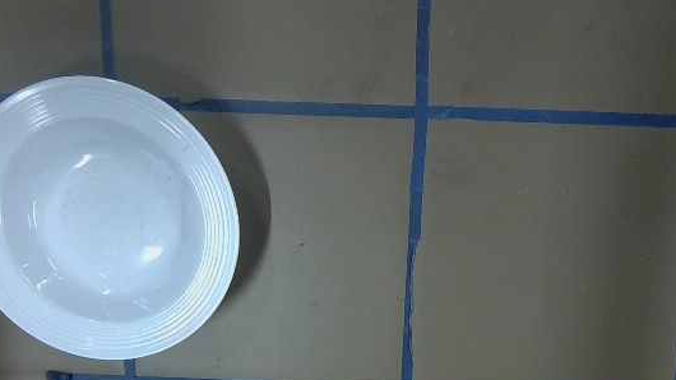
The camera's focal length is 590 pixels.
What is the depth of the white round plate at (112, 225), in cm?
46.9
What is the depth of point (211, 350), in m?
0.521
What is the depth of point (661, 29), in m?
0.451
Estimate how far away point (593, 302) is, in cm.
50.3
